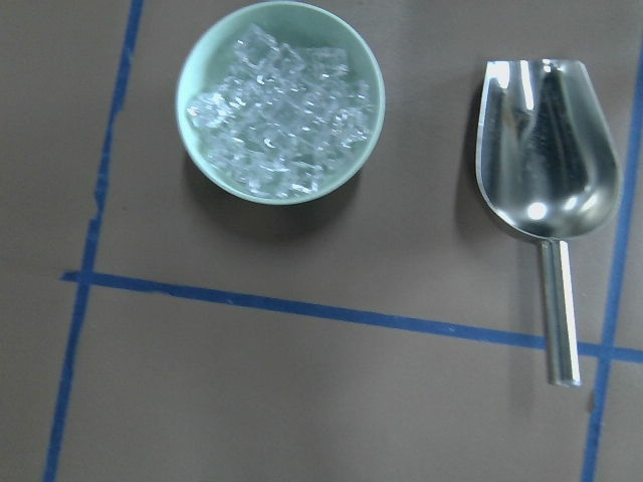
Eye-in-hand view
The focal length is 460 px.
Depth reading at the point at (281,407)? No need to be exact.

Approximately 35 cm

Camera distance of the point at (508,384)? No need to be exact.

Approximately 35 cm

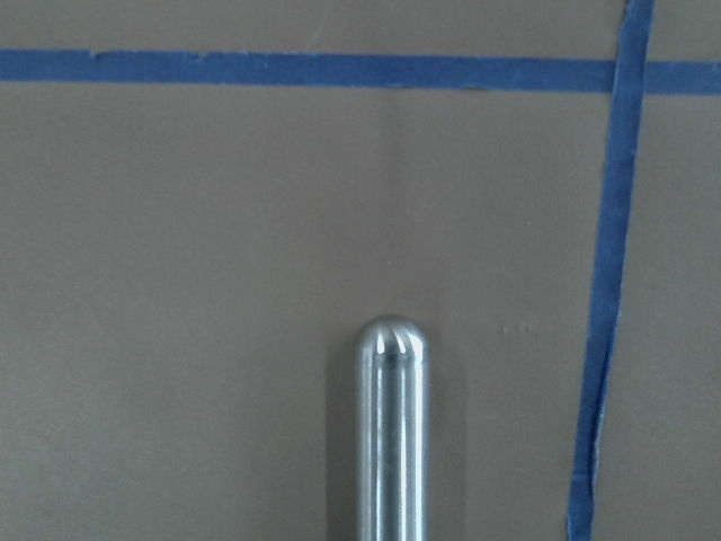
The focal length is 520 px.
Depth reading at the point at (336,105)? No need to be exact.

Approximately 16 cm

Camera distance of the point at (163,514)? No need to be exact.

Approximately 19 cm

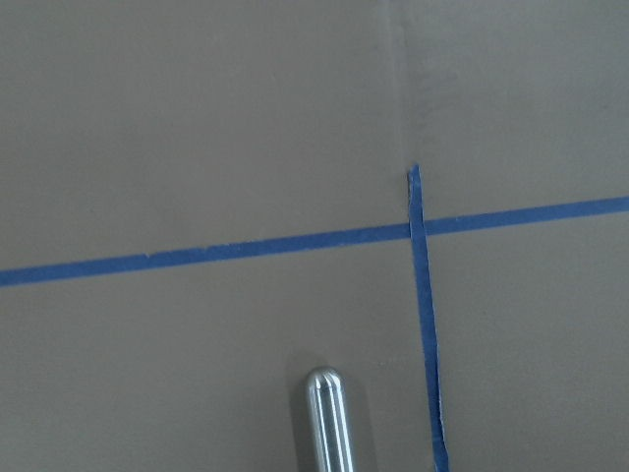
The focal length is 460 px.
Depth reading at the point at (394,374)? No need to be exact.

Approximately 29 cm

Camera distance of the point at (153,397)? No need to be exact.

Approximately 28 cm

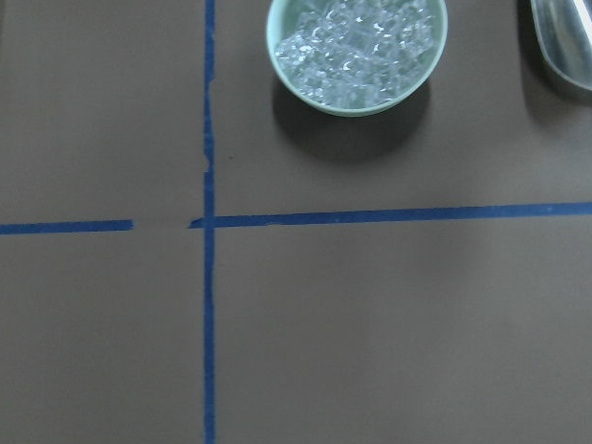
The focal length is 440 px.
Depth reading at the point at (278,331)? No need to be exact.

Approximately 37 cm

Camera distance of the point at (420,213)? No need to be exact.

Approximately 37 cm

